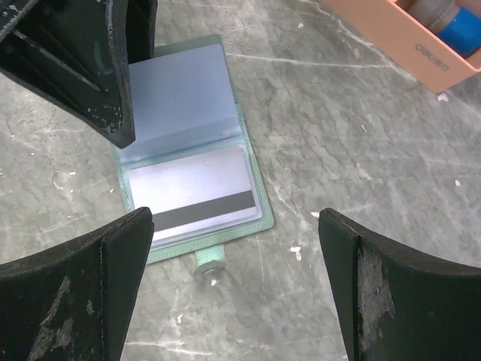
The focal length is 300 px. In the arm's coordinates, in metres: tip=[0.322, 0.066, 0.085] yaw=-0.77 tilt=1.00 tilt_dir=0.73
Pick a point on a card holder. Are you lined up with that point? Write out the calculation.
Card holder: pixel (189, 167)
Spot straight below the gripper: (232, 211)
Gap right in the picture ≈ -0.032 m
Gap up in the picture ≈ 0.033 m
Picture right, in the arm's axes = (cos(yaw), sin(yaw)) = (cos(-0.77), sin(-0.77)) = (0.718, -0.696)
Picture up, in the arm's axes = (-sin(yaw), cos(yaw)) = (0.696, 0.718)
Move = gap right · picture right + gap up · picture up = -0.032 · (0.718, -0.696) + 0.033 · (0.696, 0.718) = (0.000, 0.046) m
Target = tip + move = (0.322, 0.066) + (0.000, 0.046) = (0.322, 0.112) m
Length of the move = √(0.000² + 0.046²) = 0.046 m
Lined up (within 0.02 m)? 0.046 ≥ 0.02, so no
